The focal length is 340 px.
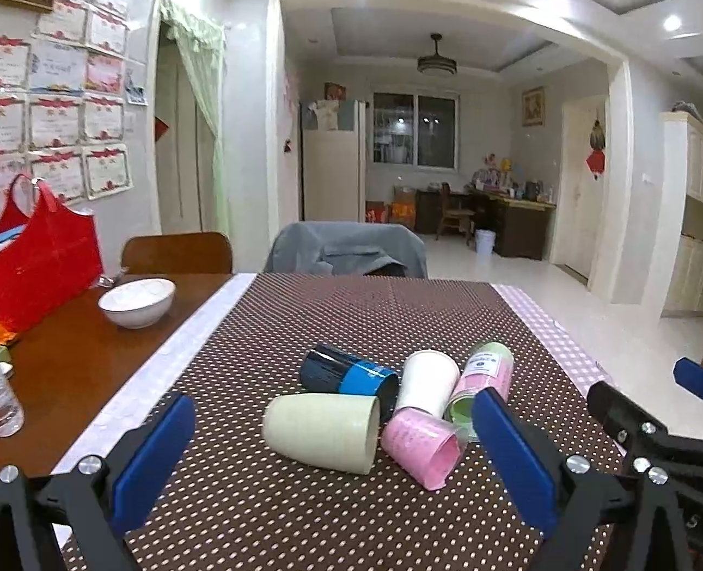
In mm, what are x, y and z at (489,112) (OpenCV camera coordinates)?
(2174, -2684, 4403)

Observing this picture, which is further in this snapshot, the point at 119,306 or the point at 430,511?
the point at 119,306

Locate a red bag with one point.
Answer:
(32, 260)

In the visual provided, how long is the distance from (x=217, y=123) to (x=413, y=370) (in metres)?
2.282

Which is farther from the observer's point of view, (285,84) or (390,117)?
(390,117)

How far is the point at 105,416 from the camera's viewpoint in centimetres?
32.3

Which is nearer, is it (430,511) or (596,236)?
(430,511)

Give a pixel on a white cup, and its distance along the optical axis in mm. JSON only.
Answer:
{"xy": [425, 380], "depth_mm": 360}

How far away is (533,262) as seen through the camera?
3.682 m

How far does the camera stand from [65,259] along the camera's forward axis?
0.638m

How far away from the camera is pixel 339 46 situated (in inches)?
140.78

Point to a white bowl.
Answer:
(138, 301)

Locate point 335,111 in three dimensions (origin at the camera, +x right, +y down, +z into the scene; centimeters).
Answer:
(-15.9, -201.7, 350.7)

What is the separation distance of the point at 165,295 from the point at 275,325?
9.06 inches

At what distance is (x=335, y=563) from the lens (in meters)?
0.200

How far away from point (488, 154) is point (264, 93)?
3827 millimetres

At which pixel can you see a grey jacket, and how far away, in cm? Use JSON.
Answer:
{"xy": [346, 251], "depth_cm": 106.6}

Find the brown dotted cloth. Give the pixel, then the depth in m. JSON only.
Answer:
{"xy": [307, 548], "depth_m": 0.213}

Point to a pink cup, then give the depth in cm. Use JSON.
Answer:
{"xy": [420, 445], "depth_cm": 27.6}

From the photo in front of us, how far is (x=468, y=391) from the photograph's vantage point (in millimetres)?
339

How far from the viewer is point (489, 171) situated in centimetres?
466.1

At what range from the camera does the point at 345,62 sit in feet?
13.363

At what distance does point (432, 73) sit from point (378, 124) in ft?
4.524
